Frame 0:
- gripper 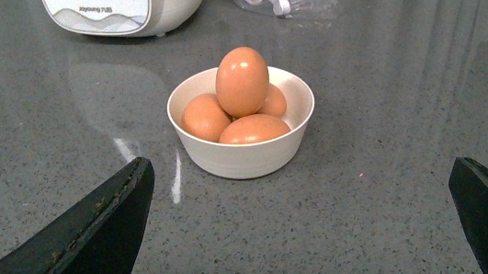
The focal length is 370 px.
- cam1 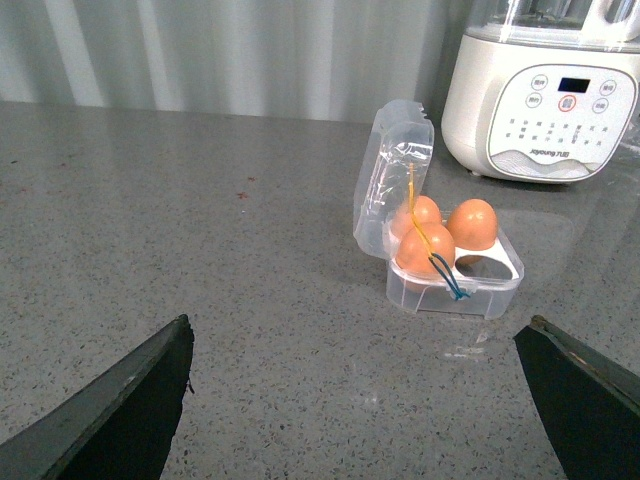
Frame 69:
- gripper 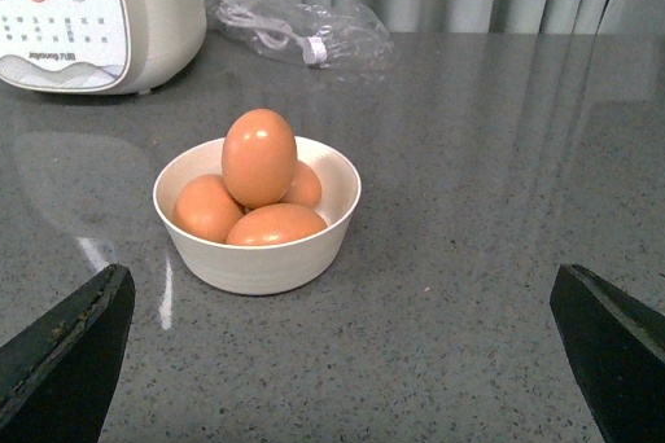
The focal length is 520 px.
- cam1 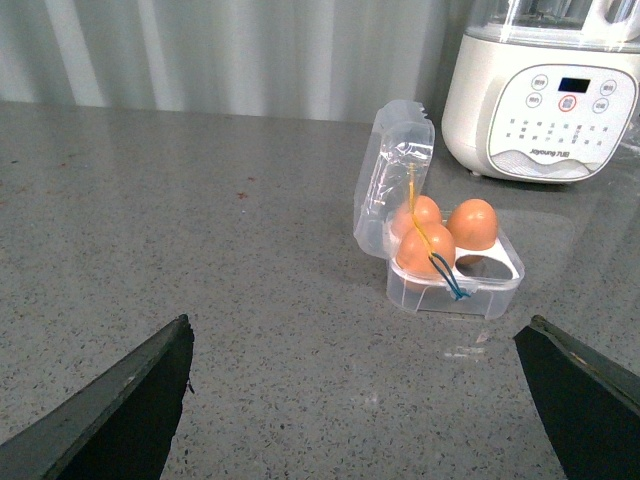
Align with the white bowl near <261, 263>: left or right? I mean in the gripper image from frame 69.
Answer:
left
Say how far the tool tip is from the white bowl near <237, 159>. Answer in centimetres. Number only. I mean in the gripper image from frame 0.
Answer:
16.3
